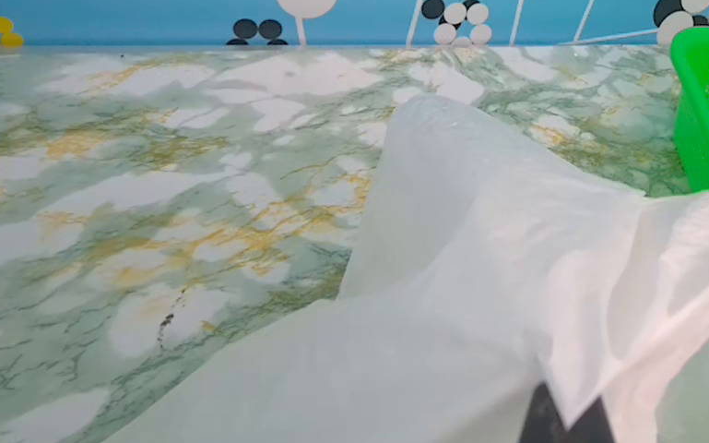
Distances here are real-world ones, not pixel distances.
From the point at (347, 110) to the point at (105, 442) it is 269 mm.
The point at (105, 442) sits 385 mm from the camera.
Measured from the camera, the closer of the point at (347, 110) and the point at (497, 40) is the point at (347, 110).
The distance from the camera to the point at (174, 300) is 439 mm.
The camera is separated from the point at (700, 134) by 441 mm.
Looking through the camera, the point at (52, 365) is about 415 mm away.
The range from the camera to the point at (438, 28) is 650 mm.
